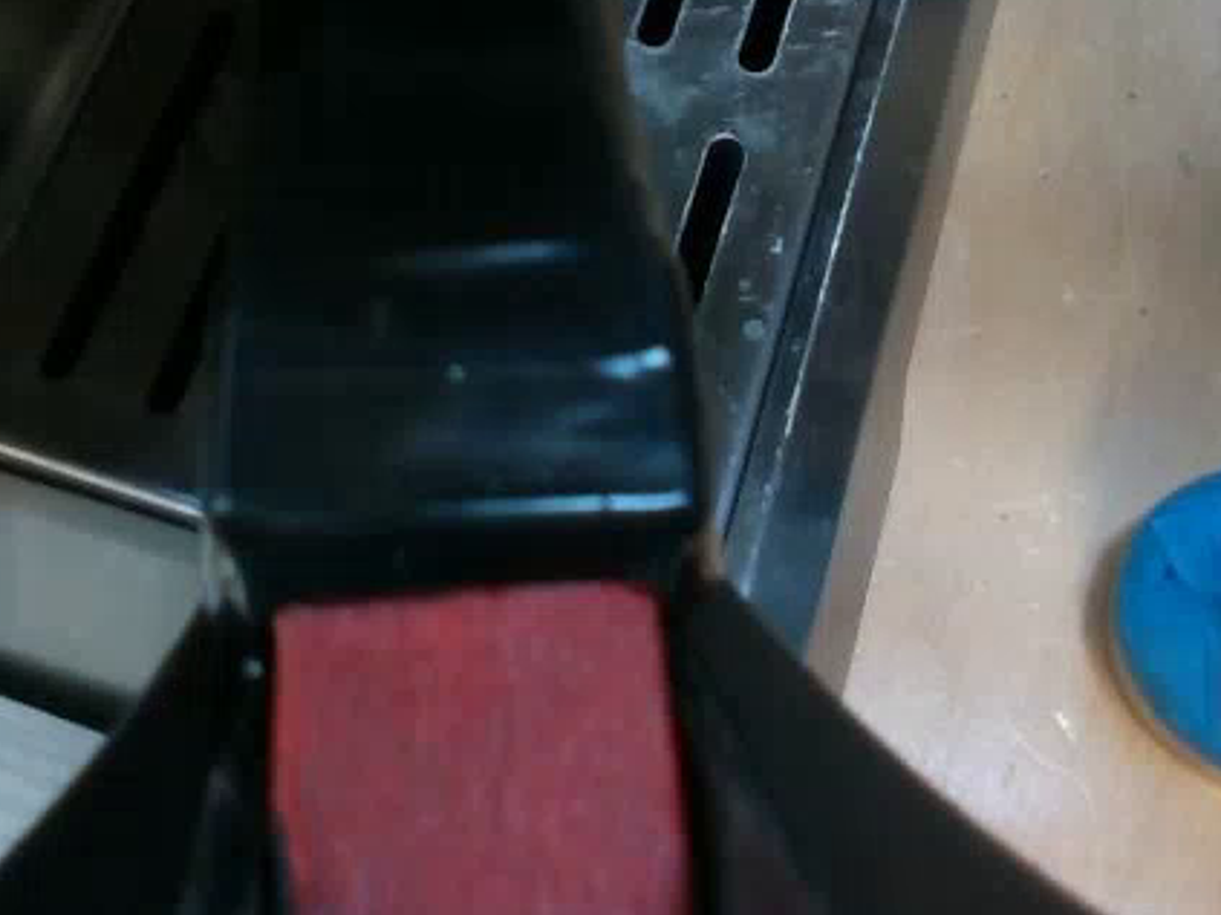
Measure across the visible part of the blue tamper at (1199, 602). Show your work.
Real size ≈ 4.2 cm
Edge pixels: (1199, 480), (1199, 760)
Apparent size = 760 − 480 = 280 px
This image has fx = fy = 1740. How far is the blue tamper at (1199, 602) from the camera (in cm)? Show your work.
Distance = focal length × real size ÷ apparent size = 1740 × 4.2 ÷ 280 = 26.1 cm
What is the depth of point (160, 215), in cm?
25.4
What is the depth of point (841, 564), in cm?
23.1
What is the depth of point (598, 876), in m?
0.09
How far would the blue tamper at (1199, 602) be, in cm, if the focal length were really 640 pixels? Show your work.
Distance = focal length × real size ÷ apparent size = 640 × 4.2 ÷ 280 = 9.6 cm
